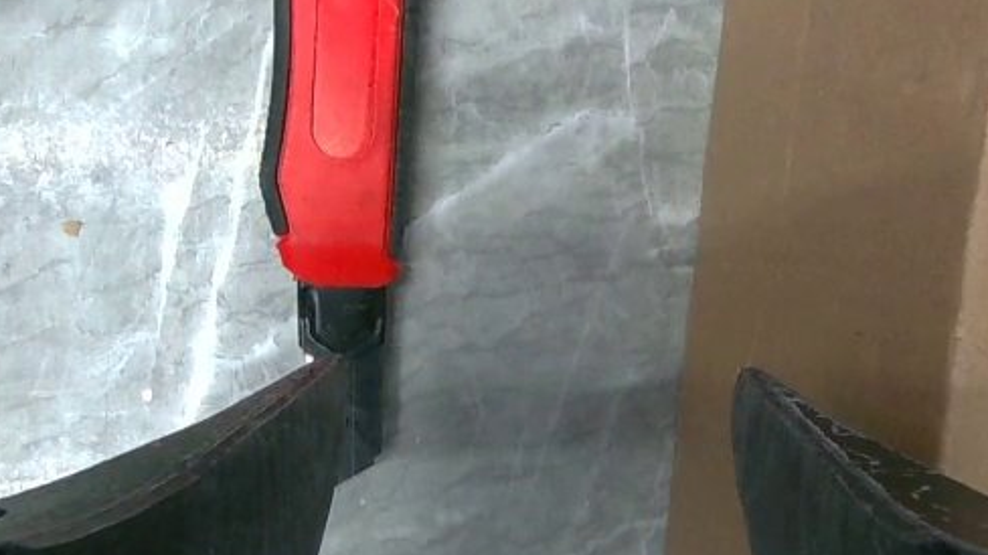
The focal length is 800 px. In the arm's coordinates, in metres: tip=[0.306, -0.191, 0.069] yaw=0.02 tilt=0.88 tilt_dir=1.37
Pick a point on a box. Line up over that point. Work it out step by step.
Box: pixel (962, 211)
Where the gripper would land: (491, 348)
Offset right in the image ≈ 0.056 m
Offset up in the image ≈ 0.030 m
Image right, in the arm's axes = (cos(yaw), sin(yaw)) = (cos(0.02), sin(0.02)) = (1.000, 0.020)
Image up, in the arm's axes = (-sin(yaw), cos(yaw)) = (-0.020, 1.000)
Move = offset right · image right + offset up · image up = 0.056 · (1.000, 0.020) + 0.030 · (-0.020, 1.000) = (0.055, 0.031) m
Goal = tip + move = (0.306, -0.191) + (0.055, 0.031) = (0.361, -0.160) m
Distance to move = √(0.055² + 0.031²) = 0.063 m
Lined up before the move (within 0.02 m)? 0.063 ≥ 0.02, so no
